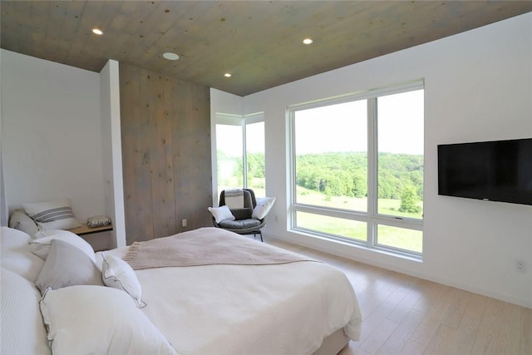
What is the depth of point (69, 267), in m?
1.358
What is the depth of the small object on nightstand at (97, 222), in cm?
355.9
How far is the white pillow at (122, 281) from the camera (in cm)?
142.4
